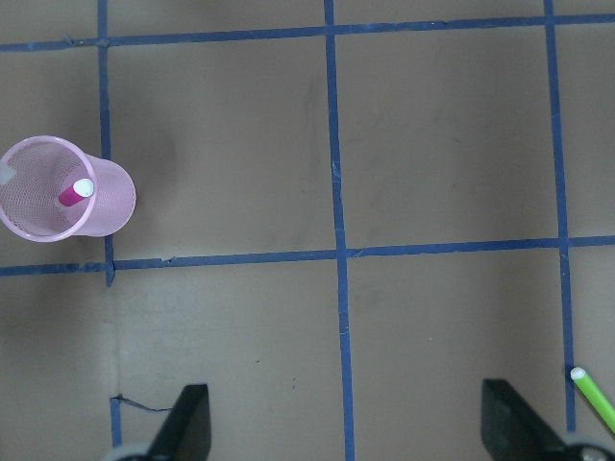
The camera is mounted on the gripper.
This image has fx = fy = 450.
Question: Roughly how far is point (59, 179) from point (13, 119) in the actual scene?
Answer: 92 millimeters

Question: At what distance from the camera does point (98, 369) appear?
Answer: 476 millimeters

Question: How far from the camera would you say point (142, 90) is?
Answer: 478 millimeters

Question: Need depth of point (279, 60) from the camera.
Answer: 478 millimeters

